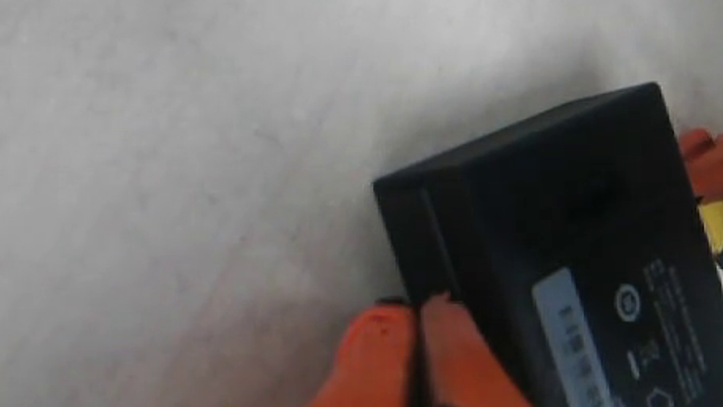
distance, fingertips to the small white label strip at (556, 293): 23 millimetres.
